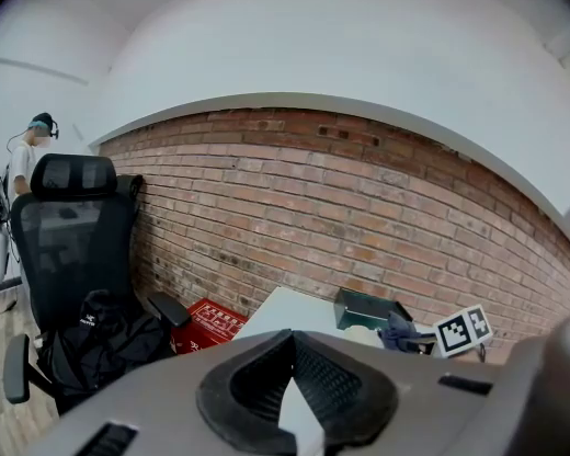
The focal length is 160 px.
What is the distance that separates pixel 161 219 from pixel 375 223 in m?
1.087

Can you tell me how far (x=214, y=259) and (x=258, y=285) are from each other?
252 mm

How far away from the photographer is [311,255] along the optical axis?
61.5 cm

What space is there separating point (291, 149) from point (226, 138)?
0.316m

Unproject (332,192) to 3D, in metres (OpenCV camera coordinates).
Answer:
(0.170, -0.131, 0.583)

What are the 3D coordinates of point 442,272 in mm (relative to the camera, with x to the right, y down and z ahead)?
(601, 153, 468)

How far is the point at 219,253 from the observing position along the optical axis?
0.737m

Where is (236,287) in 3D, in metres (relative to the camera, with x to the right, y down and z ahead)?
(-0.229, 0.275, 0.721)

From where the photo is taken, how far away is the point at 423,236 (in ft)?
1.613

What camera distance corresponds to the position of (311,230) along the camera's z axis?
61.1cm

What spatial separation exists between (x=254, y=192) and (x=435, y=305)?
0.873 meters

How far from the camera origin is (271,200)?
65.2cm

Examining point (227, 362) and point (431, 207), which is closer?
point (227, 362)

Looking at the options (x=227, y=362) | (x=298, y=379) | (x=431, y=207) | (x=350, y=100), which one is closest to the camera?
(x=227, y=362)

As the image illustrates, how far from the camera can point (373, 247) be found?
54.8 cm

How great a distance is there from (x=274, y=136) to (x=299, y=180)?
0.706 ft

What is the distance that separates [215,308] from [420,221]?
0.938 metres

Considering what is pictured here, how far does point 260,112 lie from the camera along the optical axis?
2.129 ft

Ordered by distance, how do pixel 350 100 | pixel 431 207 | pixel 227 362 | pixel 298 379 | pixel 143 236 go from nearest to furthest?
pixel 227 362, pixel 298 379, pixel 350 100, pixel 431 207, pixel 143 236

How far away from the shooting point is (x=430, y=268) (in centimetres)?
48.4

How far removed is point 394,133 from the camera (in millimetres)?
506

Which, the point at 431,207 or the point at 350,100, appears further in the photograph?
the point at 431,207

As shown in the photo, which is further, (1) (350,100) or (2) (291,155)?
(2) (291,155)
